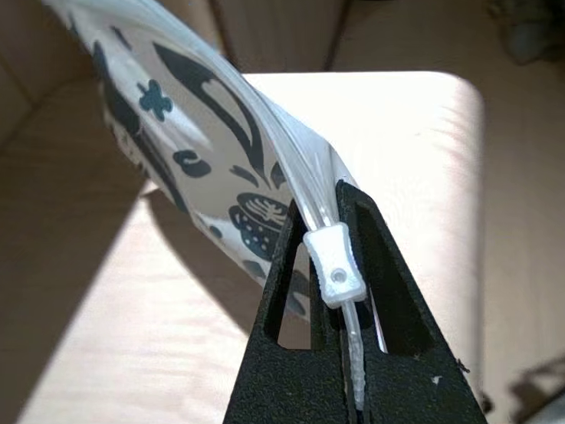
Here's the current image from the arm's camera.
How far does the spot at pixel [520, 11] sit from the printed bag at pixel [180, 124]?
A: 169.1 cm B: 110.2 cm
A

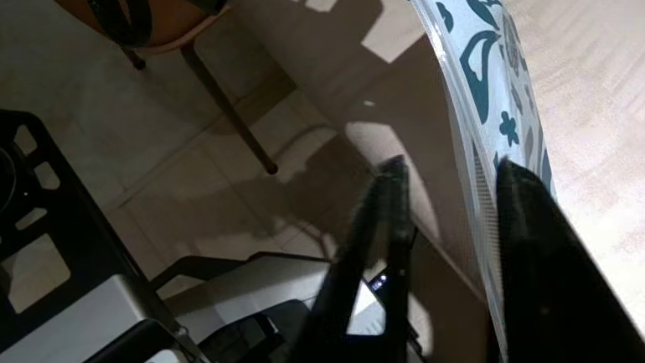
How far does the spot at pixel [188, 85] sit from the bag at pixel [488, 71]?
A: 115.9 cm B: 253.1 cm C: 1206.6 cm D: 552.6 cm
A

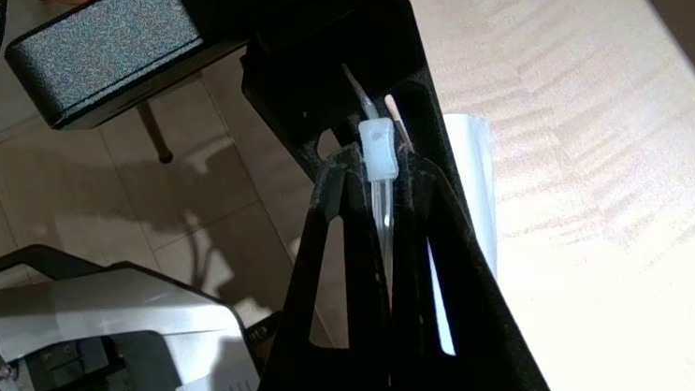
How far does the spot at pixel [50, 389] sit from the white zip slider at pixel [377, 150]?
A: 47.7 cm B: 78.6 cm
B

